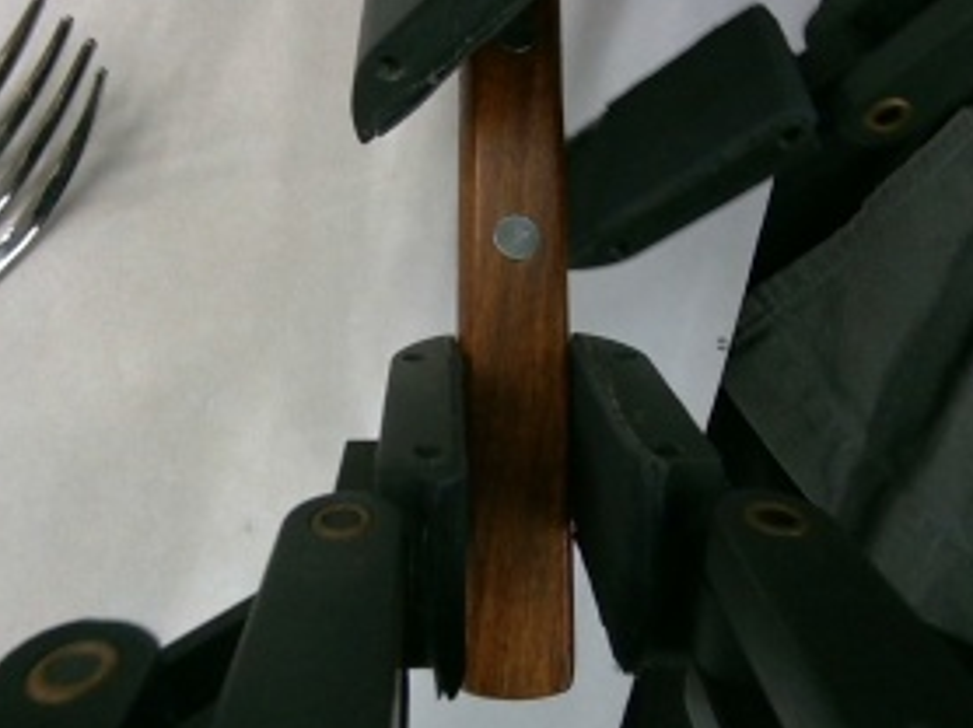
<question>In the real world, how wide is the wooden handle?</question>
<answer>0.012 m.</answer>
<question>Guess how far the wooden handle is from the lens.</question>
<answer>0.088 m.</answer>
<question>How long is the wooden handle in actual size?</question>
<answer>0.075 m.</answer>
